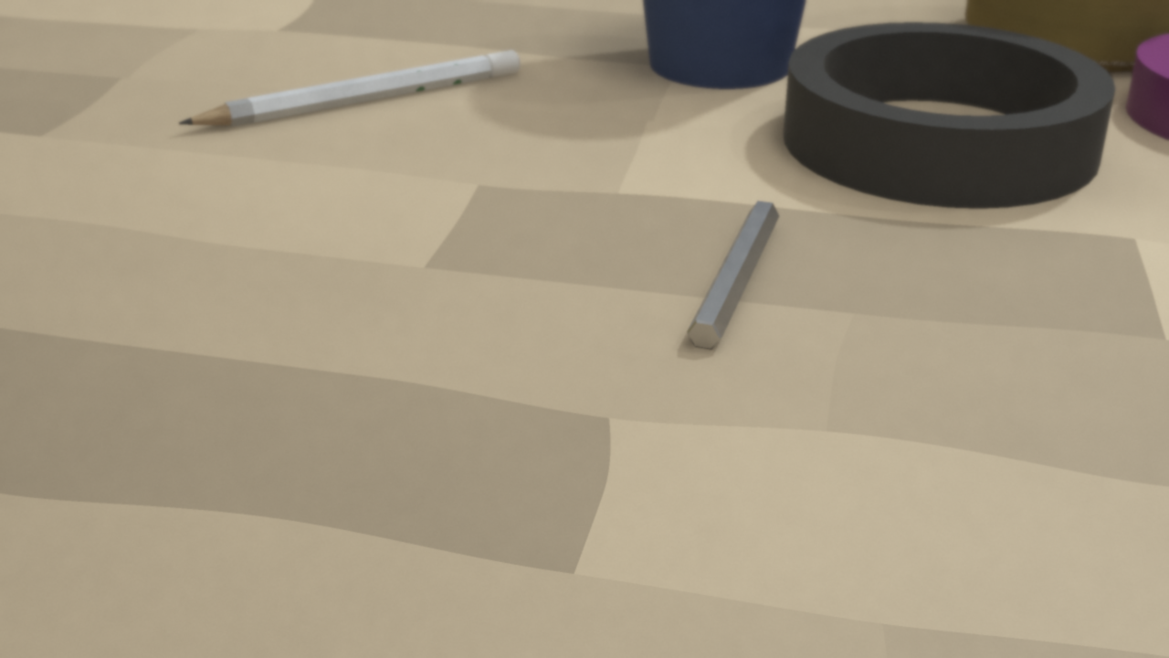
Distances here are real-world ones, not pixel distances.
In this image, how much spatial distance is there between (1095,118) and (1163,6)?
11.2 cm

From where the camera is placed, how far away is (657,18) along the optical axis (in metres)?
0.486

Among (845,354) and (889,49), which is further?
(889,49)

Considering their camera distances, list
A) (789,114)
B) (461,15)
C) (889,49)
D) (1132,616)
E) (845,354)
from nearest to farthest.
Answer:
(1132,616)
(845,354)
(789,114)
(889,49)
(461,15)

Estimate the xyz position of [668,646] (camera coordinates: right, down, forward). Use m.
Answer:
(0.015, 0.055, 0.246)

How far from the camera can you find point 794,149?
435 mm

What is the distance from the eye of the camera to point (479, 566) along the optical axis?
264 millimetres

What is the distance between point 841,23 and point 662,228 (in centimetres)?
20.2

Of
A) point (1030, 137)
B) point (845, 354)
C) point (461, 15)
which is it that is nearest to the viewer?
point (845, 354)

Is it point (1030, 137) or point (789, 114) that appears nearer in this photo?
point (1030, 137)

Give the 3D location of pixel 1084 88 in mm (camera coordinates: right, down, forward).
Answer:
(148, -71, 421)

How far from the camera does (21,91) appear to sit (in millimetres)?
481

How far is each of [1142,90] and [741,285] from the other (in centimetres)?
18.8

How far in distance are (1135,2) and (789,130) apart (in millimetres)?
144

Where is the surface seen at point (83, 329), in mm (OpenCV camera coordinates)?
(-120, 0, 340)

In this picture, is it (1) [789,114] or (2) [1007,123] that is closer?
(2) [1007,123]

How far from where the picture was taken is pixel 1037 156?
0.399m

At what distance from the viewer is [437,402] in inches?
12.33

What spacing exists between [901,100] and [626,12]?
13.3cm

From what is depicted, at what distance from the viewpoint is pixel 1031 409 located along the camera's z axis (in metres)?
0.312

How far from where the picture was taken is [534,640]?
0.810 feet

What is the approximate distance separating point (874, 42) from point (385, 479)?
25.5cm

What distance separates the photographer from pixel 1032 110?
0.459 metres
